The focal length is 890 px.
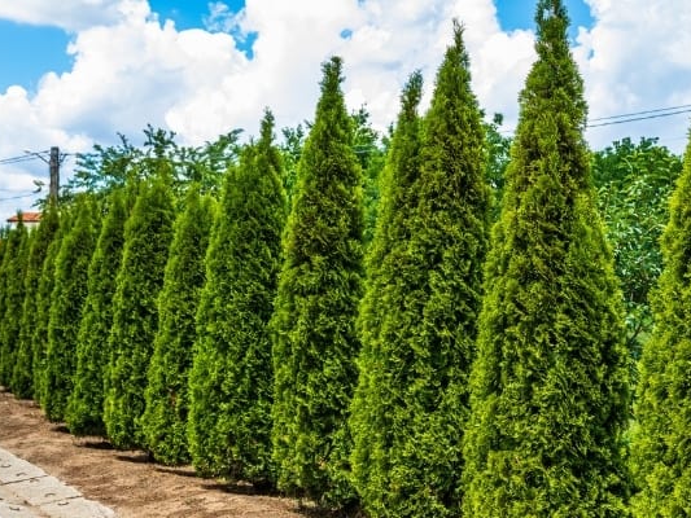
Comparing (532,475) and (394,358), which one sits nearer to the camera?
(532,475)

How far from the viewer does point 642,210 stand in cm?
721

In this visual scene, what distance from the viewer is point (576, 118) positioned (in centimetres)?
574

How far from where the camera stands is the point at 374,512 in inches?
262

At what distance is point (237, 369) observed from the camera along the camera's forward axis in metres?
8.61

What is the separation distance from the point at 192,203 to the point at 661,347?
20.9 feet

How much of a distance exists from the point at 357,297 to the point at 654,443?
3.23 m

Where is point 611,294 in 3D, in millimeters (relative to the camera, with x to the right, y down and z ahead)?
(1640, 220, 5498)

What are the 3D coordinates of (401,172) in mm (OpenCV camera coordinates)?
(425, -657, 6781)

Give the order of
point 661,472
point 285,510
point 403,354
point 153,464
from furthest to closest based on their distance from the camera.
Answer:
1. point 153,464
2. point 285,510
3. point 403,354
4. point 661,472

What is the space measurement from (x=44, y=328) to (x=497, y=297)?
429 inches

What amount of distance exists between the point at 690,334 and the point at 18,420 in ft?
38.4

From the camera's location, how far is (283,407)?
779cm

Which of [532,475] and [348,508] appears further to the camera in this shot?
[348,508]

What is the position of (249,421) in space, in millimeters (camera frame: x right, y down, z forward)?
(-925, 1569, 8563)

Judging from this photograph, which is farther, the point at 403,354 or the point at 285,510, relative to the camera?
the point at 285,510

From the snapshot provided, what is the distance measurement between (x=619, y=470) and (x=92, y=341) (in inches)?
332

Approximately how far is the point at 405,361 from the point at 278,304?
5.85ft

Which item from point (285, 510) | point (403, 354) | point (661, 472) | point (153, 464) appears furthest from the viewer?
point (153, 464)

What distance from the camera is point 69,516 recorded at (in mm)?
7571

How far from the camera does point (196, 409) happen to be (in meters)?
8.97

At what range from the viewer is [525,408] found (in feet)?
17.9

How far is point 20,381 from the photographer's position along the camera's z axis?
16.1 m
